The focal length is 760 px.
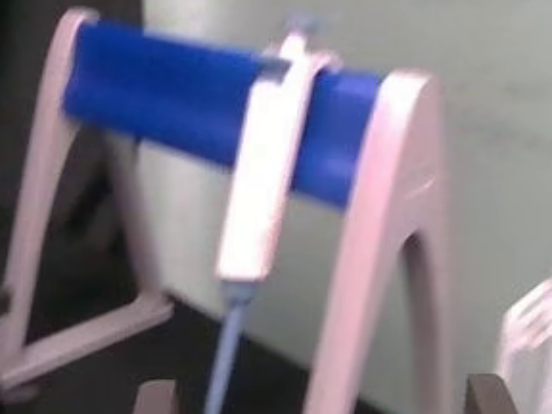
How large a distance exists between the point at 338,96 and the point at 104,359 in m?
0.356

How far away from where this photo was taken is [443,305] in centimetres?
45.5

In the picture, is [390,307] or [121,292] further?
[390,307]

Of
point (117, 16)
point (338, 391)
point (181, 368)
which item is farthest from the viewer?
point (117, 16)

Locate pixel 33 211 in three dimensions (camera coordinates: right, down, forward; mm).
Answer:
(-180, 3, 557)

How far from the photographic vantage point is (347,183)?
15.32 inches

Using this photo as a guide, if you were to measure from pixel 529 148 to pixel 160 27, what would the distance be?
527 mm

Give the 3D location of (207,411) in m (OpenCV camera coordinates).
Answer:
(-0.038, 0.114, 0.431)

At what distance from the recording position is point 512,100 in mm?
771

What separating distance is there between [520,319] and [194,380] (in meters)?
0.350

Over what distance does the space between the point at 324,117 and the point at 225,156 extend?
7.7 cm

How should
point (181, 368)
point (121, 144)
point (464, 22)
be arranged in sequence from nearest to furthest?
point (121, 144) → point (181, 368) → point (464, 22)

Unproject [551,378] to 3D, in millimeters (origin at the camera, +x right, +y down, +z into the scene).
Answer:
(121, 75, 338)

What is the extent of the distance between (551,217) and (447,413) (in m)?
0.339

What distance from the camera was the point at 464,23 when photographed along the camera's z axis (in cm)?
78.6

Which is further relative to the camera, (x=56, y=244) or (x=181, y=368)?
(x=56, y=244)

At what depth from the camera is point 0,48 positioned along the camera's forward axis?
2.875 ft

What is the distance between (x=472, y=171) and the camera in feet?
2.695

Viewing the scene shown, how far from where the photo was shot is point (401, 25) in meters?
0.837

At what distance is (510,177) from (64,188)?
56.5cm

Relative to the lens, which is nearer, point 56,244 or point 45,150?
point 45,150

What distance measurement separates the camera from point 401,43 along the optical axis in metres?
0.843

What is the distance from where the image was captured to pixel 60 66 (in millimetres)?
535
